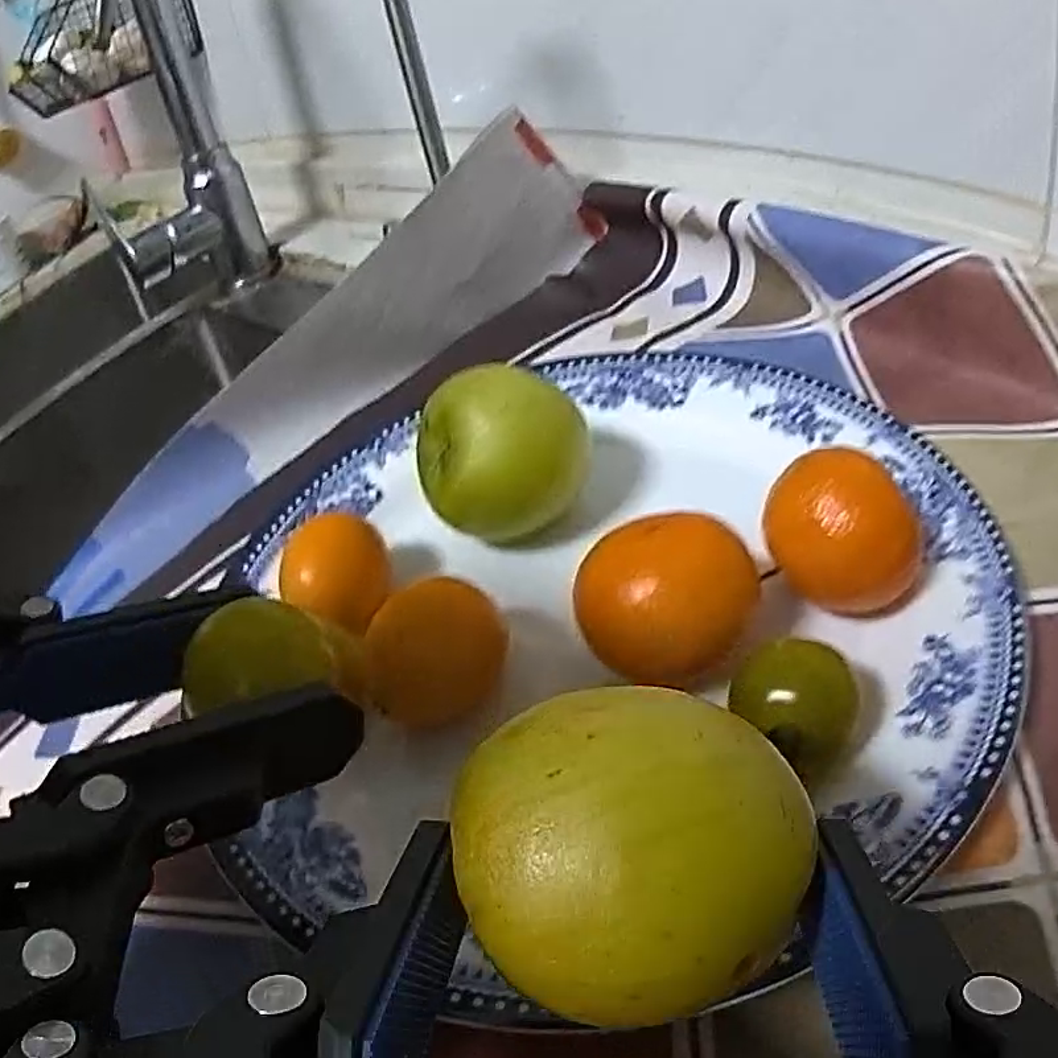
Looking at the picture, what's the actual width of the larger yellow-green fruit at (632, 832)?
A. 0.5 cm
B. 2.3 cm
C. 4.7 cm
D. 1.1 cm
C
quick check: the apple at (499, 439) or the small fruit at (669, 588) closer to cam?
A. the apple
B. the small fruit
B
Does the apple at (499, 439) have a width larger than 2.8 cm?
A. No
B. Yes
B
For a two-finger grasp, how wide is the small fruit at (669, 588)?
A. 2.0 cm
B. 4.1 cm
B
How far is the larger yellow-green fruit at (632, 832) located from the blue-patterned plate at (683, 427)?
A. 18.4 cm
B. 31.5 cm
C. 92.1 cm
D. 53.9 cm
A
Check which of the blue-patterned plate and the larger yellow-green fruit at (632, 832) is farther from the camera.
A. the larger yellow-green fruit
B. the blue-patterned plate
B
